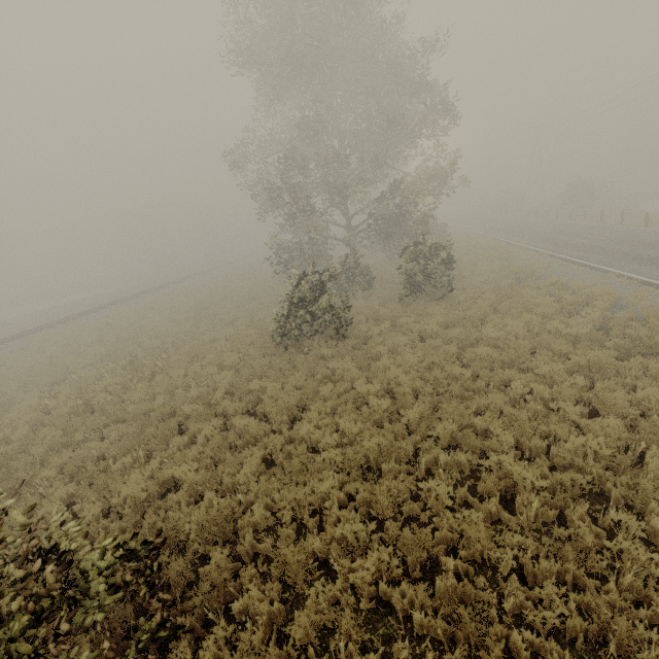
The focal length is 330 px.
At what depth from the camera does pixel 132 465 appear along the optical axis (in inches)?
323

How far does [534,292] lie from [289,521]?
1314 cm

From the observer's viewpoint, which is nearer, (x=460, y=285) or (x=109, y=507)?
(x=109, y=507)

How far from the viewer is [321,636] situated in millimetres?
4258

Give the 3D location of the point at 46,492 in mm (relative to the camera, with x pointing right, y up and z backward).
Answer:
(-6380, -3684, -7438)

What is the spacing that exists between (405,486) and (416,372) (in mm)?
4237

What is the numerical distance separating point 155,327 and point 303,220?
38.0ft

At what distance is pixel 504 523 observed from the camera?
17.1 ft

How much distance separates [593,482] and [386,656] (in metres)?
4.34

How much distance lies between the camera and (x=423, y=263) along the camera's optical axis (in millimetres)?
15805

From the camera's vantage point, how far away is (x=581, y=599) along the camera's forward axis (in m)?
4.02

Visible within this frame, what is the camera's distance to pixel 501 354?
30.4 ft

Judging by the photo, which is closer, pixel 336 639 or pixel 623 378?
pixel 336 639

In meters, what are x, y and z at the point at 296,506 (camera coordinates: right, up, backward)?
(-0.61, -3.20, -5.96)

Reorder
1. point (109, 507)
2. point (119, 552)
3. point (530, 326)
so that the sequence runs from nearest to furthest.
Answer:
point (119, 552) → point (109, 507) → point (530, 326)

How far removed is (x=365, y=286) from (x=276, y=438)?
13696 millimetres

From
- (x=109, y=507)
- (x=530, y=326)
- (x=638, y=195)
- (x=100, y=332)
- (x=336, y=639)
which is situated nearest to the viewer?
(x=336, y=639)

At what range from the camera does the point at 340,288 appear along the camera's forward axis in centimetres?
2053

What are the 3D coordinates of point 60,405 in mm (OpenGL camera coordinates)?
(-9174, -2579, -11227)

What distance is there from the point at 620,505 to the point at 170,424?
30.8 feet

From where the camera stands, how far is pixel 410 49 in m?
18.7

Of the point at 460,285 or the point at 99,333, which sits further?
the point at 99,333
